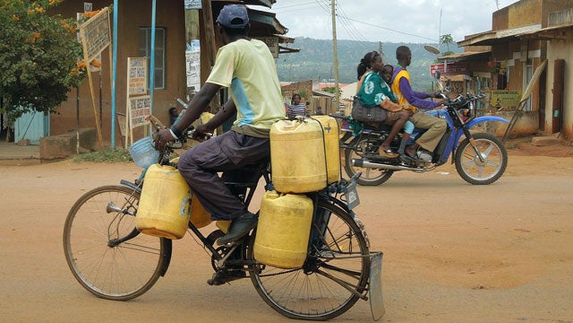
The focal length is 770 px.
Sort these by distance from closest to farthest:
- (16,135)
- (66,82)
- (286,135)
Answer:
(286,135) < (66,82) < (16,135)

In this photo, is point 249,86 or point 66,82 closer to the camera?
point 249,86

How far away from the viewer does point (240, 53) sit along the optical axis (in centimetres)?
459

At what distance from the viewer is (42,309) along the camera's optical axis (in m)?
4.86

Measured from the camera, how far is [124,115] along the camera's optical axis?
52.5ft

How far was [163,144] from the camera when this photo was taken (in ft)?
15.6

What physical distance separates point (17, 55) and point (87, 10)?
6.89 feet

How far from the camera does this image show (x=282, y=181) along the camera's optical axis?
4.42 meters

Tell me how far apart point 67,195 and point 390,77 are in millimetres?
4421

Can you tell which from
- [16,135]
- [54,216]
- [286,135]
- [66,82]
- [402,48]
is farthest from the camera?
[16,135]

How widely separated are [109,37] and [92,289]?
9848mm

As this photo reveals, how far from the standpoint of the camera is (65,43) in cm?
1330

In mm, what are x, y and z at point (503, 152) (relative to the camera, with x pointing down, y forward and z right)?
(-125, 10281, 2897)

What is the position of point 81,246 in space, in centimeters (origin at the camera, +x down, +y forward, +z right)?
(58, 529, -141)

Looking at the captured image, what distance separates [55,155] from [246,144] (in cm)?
923

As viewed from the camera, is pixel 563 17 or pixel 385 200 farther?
pixel 563 17

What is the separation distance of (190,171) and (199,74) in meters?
9.60

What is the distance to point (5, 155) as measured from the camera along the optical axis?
46.9ft

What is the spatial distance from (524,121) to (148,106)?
10.2m

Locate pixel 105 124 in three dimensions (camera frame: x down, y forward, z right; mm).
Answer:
(-813, 16859, -3966)

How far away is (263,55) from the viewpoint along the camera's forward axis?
474cm

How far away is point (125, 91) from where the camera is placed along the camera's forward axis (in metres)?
17.0

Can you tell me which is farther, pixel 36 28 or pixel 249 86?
pixel 36 28
